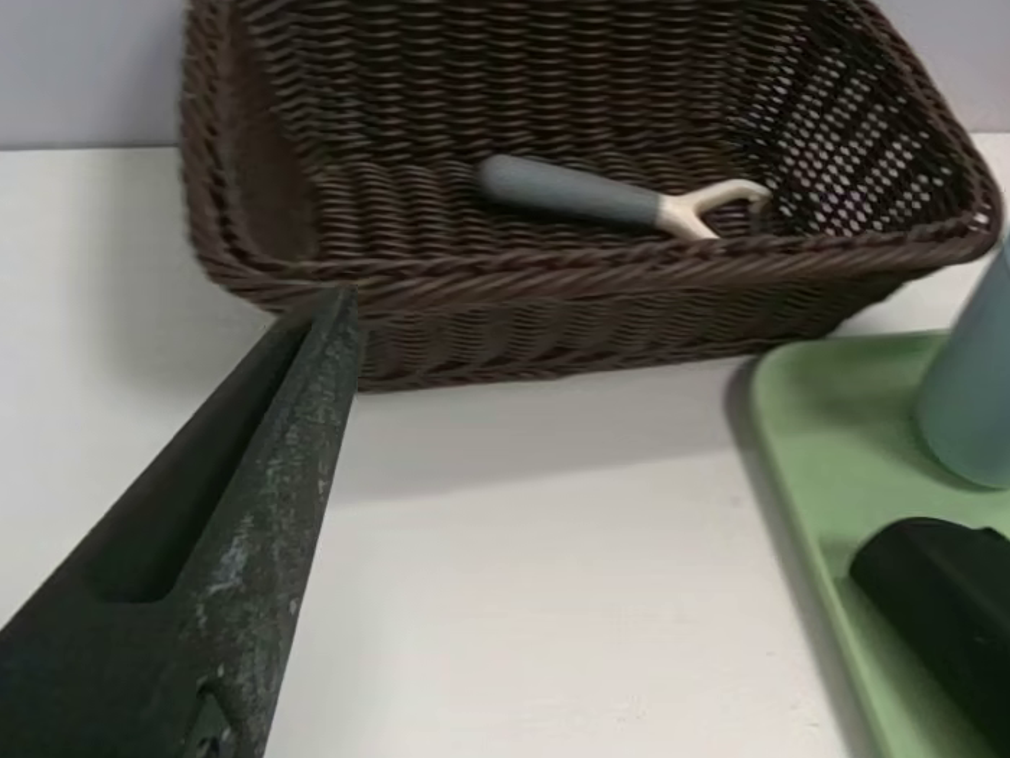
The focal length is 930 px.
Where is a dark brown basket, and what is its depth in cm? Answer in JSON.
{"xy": [394, 58], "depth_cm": 42.0}
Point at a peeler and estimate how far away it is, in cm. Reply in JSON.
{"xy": [523, 181], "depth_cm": 42.4}
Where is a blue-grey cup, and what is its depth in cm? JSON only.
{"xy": [1003, 426], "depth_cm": 36.0}
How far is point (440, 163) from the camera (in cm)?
45.4
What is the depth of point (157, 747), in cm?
6.5
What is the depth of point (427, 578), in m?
0.326
